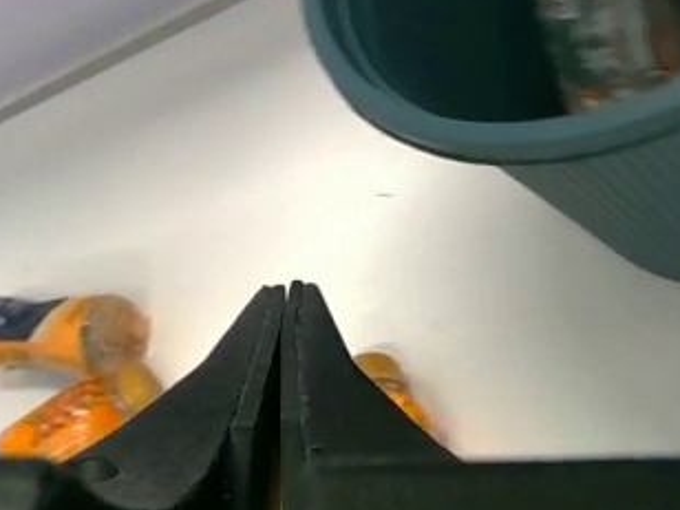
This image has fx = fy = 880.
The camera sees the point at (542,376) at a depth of 49.9 cm.
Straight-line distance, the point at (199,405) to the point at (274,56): 64.9 cm.
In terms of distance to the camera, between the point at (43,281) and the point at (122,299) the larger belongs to the point at (43,281).
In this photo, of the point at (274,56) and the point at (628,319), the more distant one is the point at (274,56).
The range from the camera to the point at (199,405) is 9.4 cm.
